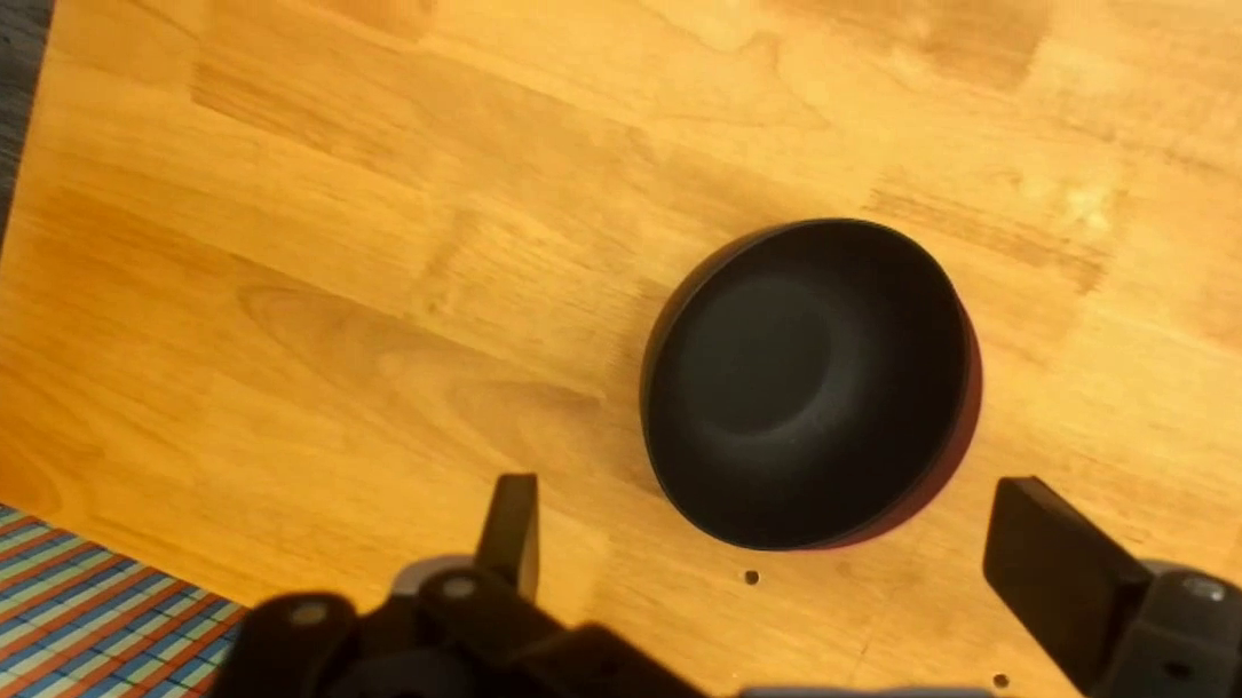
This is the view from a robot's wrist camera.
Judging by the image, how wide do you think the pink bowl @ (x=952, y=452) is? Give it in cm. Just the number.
17.4
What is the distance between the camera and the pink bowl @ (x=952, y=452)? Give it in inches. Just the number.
17.1
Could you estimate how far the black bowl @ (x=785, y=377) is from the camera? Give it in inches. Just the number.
19.0
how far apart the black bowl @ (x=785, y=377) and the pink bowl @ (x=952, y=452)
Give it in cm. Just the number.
9.9
